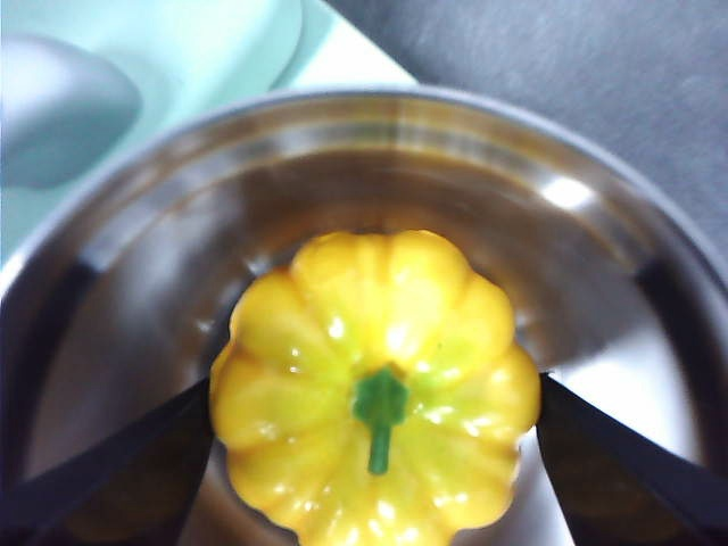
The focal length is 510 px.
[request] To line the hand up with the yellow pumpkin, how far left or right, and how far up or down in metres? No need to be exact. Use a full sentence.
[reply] The lateral and vertical move bringing the gripper in line with the yellow pumpkin is 0.00 m left and 0.02 m up.
